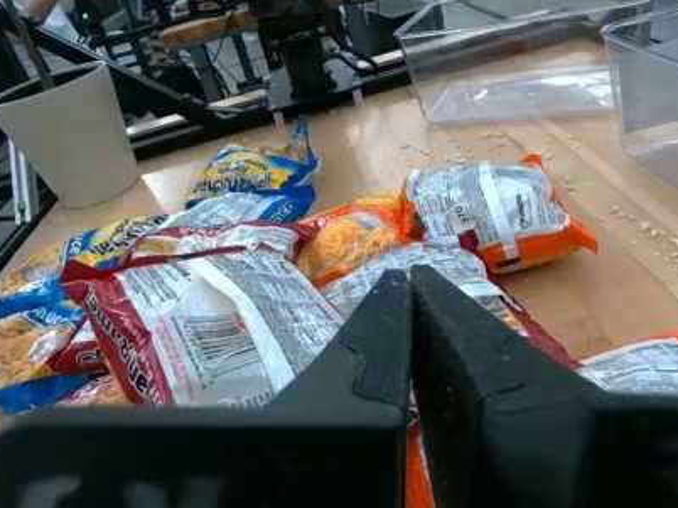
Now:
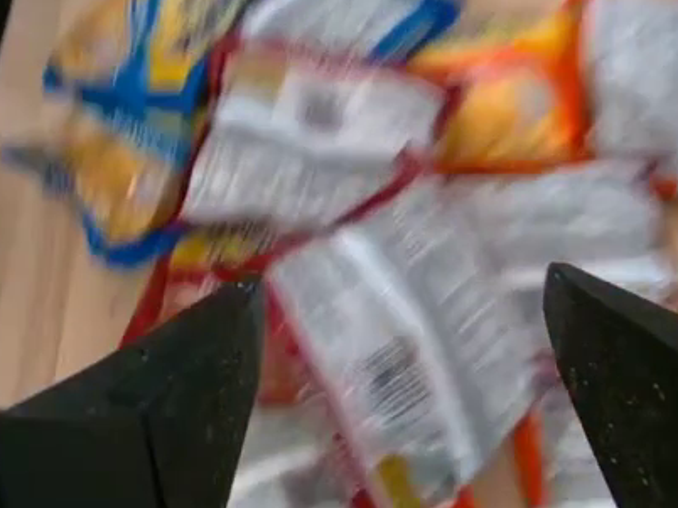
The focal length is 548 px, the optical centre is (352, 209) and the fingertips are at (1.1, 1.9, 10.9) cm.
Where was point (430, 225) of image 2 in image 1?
[272, 265]
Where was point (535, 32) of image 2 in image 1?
[368, 196]
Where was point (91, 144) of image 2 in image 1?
[7, 331]
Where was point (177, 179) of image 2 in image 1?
[73, 330]
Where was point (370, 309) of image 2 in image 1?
[198, 287]
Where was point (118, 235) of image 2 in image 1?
[9, 381]
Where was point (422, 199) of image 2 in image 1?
[267, 254]
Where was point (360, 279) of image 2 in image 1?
[194, 272]
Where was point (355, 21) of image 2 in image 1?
[236, 215]
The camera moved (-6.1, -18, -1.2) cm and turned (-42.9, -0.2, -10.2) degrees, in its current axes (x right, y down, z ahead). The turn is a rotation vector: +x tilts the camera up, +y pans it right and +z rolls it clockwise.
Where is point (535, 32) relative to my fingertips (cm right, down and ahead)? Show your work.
In image 1: (368, 196)
Lens distortion: small
With the camera's turn undone = (368, 196) rotated by (42.9, 0.2, 10.2) degrees = (428, -316)
Shift in y = -316 - 32 = -348 px
Pixels from centre = -316 - 209 = -525 px
Depth = (focal length * move down - pixels from centre * move ahead) / shift = (548 * (-18) - (-525) * (-1.2)) / (-348) = (-9864 - 630) / (-348) = -10494 / (-348) = 30.2 cm
Right of the camera = (x - centre x) * depth / focal length = (535 - 352) * 30.2 / 548 = 10.1 cm
Down from the camera = (y - centre y) * depth / focal length = (32 - 209) * 30.2 / 548 = -9.8 cm
From the fingertips = (right, down, depth) - fingertips = (10.1, -9.8, 30.2) - (1.1, 1.9, 10.9) = (9.0, -11.7, 19.3) cm
Would the fingertips close on that exact spot? no
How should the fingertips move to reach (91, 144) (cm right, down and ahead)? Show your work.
In image 1: (7, 331)
Lens distortion: small
With the camera's turn undone = (7, 331) rotated by (42.9, 0.2, 10.2) degrees = (-30, -192)
Shift in y = -192 - 144 = -336 px
Pixels from centre = -192 - 209 = -401 px
Depth = (focal length * move down - pixels from centre * move ahead) / shift = (548 * (-18) - (-401) * (-1.2)) / (-336) = (-9864 - 481.2) / (-336) = -10345.2 / (-336) = 30.8 cm
Right of the camera = (x - centre x) * depth / focal length = (91 - 352) * 30.8 / 548 = -14.7 cm
Down from the camera = (y - centre y) * depth / focal length = (144 - 209) * 30.8 / 548 = -3.7 cm
From the fingertips = (right, down, depth) - fingertips = (-14.7, -3.7, 30.8) - (1.1, 1.9, 10.9) = (-15.8, -5.6, 19.9) cm
Would the fingertips close on that exact spot? no
